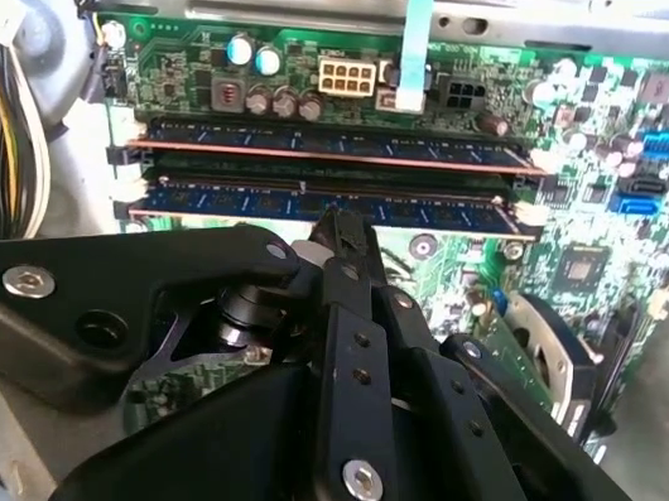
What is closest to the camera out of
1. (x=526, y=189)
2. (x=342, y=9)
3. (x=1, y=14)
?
(x=1, y=14)

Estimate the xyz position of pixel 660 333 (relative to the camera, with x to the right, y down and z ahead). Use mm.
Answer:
(155, 40, 236)

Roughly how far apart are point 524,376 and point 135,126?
162mm

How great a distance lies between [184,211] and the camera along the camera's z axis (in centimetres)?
16.5

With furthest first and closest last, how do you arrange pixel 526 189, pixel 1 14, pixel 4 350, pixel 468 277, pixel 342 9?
pixel 468 277
pixel 526 189
pixel 342 9
pixel 1 14
pixel 4 350

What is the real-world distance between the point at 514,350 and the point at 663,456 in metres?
0.112

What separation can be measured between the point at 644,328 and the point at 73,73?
0.889 ft

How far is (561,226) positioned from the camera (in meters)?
0.211

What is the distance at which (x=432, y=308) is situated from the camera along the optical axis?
0.732 ft

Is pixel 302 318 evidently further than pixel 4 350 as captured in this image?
Yes

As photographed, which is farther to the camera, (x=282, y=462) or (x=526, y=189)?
(x=526, y=189)

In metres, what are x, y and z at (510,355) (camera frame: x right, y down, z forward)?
(0.068, 0.040, 0.192)

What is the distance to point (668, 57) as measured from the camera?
0.187 m

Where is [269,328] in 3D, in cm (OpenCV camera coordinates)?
(-1.4, 1.7, 10.9)

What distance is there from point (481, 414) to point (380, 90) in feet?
0.394

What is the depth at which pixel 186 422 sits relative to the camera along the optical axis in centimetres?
6.6

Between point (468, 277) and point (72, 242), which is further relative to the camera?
point (468, 277)

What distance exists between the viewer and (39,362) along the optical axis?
6.2 centimetres

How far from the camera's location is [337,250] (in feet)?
0.434

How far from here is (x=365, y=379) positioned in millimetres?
83

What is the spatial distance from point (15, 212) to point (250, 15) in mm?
114

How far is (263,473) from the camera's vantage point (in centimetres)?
6.4
